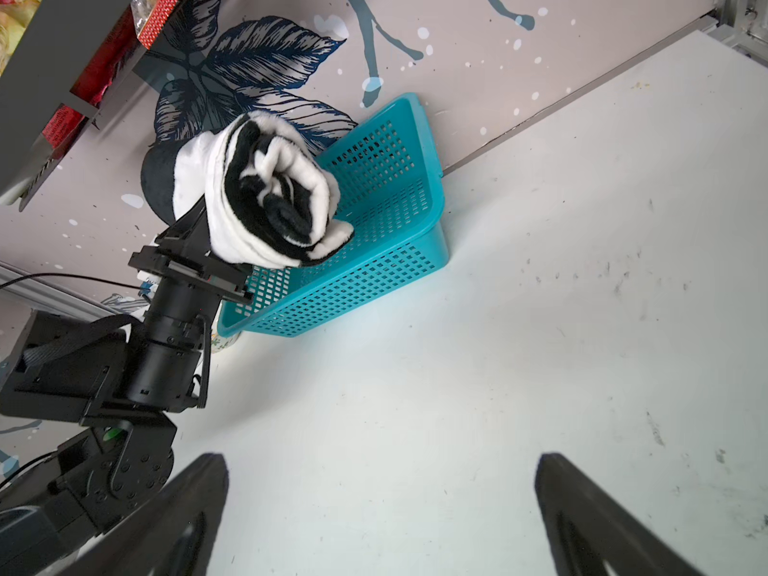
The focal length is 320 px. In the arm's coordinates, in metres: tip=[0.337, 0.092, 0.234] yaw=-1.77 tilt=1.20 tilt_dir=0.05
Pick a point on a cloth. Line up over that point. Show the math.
Cloth: at (272, 197)
Going straight down, the gripper lands at: (536, 523)
Offset right in the picture ~ -0.105 m
Offset up in the picture ~ 0.194 m
Picture right, in the arm's axes = (cos(yaw), sin(yaw)) = (cos(-1.77), sin(-1.77)) = (-0.198, -0.980)
Picture up, in the arm's axes = (-sin(yaw), cos(yaw)) = (0.980, -0.198)
Move = offset right * picture right + offset up * picture up = -0.105 * (-0.198, -0.980) + 0.194 * (0.980, -0.198) = (0.211, 0.064) m
New position = tip + move = (0.337, 0.092) + (0.211, 0.064) = (0.548, 0.156) m
Distance to move = sqrt(0.211**2 + 0.064**2) = 0.220 m
Already lined up (within 0.02 m)? 0.220 >= 0.02, so no
